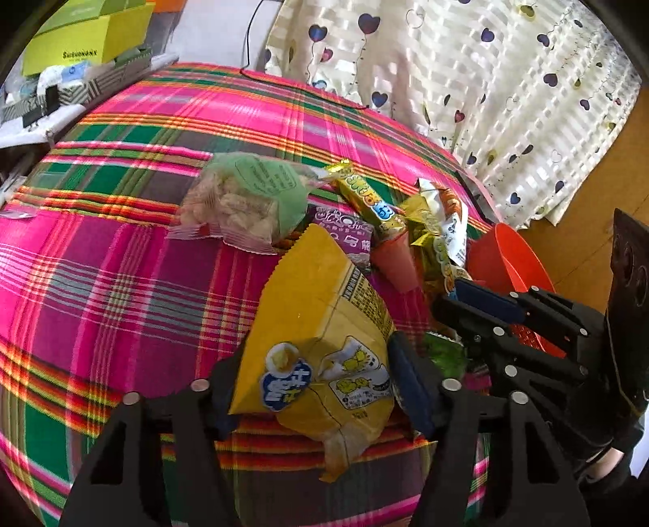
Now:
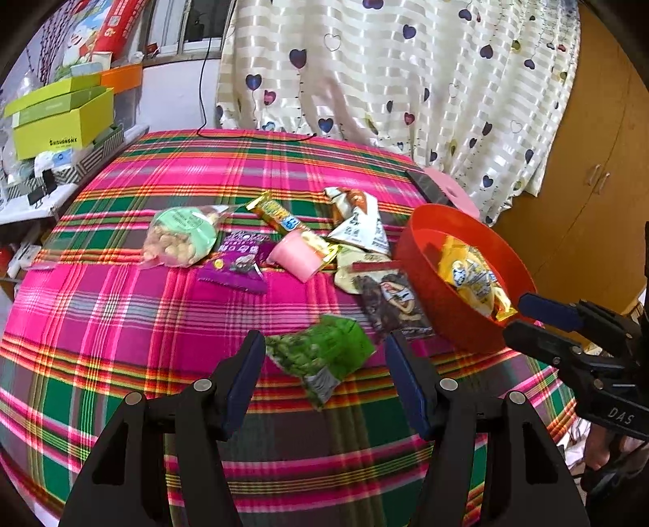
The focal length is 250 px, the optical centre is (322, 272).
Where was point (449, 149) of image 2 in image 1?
[487, 157]
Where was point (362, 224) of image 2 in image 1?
[457, 233]
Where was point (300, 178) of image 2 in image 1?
[367, 152]
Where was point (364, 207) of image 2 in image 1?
[460, 214]
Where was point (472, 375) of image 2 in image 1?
hidden
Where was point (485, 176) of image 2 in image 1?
[514, 193]
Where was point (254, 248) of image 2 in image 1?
[367, 244]
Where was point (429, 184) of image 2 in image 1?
[476, 191]
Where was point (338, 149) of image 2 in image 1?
[394, 129]
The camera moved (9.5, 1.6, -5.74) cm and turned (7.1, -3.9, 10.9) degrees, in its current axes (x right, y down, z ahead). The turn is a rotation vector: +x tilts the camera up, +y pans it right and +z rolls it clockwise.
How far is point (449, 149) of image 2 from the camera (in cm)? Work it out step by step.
In image 1: (487, 157)
Lens distortion: too large to triangulate
Estimated depth ≈ 74.7 cm
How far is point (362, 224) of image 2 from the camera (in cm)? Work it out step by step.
In image 1: (457, 233)
Lens distortion: too large to triangulate
Estimated depth ≈ 27.0 cm
